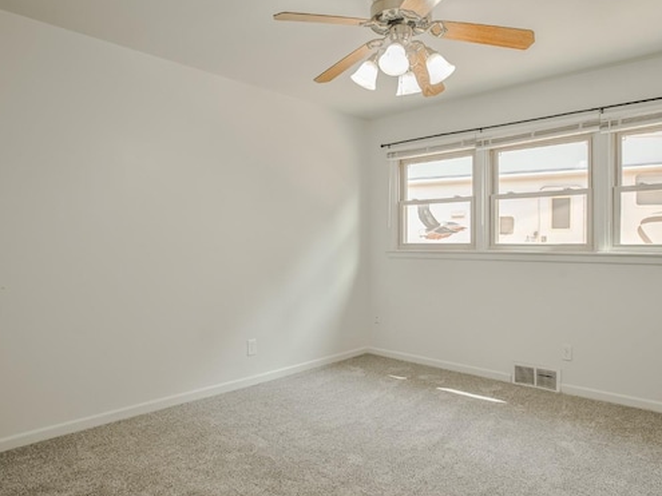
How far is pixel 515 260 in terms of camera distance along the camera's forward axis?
360 centimetres

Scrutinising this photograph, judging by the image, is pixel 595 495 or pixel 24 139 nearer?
pixel 595 495

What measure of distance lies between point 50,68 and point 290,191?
1.85 metres

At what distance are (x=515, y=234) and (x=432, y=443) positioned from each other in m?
1.93

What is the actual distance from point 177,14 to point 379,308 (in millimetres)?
3097

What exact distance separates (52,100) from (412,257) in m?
2.99

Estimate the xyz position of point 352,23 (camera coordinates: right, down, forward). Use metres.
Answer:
(0.10, -0.99, 2.01)

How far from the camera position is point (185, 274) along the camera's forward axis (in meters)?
3.34

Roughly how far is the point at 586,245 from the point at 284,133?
2.58 metres

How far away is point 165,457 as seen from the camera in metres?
2.46

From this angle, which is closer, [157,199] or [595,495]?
[595,495]

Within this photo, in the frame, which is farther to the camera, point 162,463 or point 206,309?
point 206,309

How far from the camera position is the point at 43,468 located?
2.38 metres

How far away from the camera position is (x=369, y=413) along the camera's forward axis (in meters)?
3.01

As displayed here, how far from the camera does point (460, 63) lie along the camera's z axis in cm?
310

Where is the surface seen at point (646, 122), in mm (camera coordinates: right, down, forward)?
(2124, -846, 2922)

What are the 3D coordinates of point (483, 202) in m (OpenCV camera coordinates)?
(1.31, -0.39, 3.81)

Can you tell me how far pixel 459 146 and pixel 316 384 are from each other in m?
2.35

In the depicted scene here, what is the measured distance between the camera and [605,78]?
3.11 metres

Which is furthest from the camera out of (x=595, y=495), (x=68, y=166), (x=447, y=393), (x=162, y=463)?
(x=447, y=393)

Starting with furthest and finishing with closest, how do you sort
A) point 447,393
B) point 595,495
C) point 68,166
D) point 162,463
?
point 447,393, point 68,166, point 162,463, point 595,495

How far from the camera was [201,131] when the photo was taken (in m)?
3.40

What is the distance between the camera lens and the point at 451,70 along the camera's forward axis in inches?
85.1
